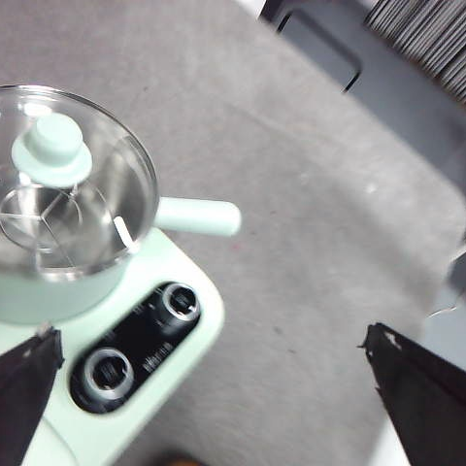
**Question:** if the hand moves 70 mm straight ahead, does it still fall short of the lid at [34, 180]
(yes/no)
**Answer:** yes

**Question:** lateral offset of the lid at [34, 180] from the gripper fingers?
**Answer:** 0.115 m left, more or less.

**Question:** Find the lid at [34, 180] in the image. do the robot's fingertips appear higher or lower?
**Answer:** In the image, the robot's fingertips appear lower than the lid at [34, 180].

